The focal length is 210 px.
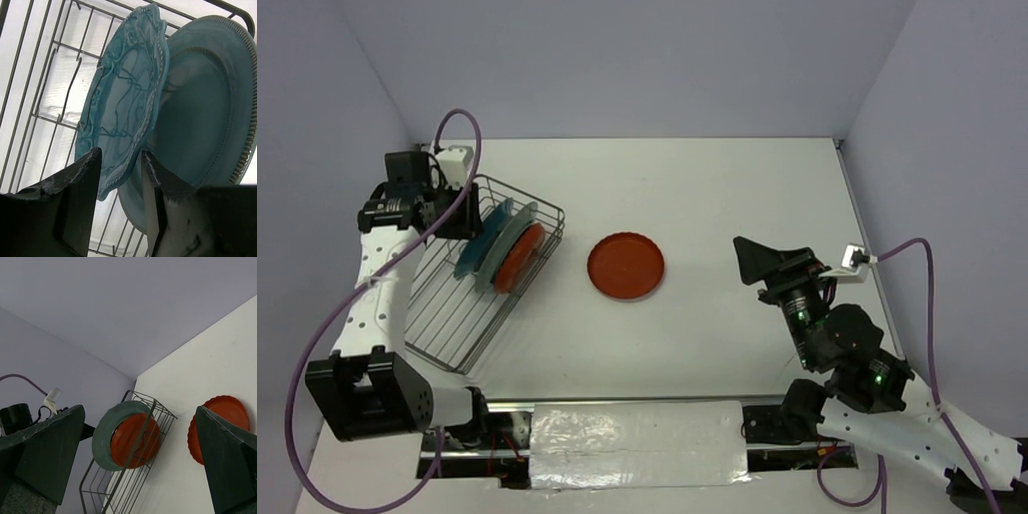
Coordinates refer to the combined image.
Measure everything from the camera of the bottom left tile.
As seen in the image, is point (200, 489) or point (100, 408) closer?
point (200, 489)

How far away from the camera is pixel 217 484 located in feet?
0.332

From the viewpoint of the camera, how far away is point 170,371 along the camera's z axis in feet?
2.708

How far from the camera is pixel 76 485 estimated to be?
832 mm

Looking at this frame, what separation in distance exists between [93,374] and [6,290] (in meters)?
0.480

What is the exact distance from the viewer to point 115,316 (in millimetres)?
808

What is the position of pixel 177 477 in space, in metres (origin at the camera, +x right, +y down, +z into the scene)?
(0.126, 0.236, 0.531)

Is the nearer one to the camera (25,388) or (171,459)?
(171,459)

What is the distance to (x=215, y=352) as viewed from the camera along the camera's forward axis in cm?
62.8

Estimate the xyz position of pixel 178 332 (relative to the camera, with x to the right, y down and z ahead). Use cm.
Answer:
(19.0, -20.2, 78.8)

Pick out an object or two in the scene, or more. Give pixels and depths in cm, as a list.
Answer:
- flat plate (230, 410): 47.5 cm
- rack (131, 482): 69.6 cm

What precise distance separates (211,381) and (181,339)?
0.929 ft

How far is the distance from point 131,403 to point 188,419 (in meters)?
0.171

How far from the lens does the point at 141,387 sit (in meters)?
0.989

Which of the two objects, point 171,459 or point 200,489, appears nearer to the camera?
point 200,489

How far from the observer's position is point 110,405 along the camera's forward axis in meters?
1.027

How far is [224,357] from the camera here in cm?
58.3

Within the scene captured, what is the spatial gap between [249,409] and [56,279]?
734 millimetres
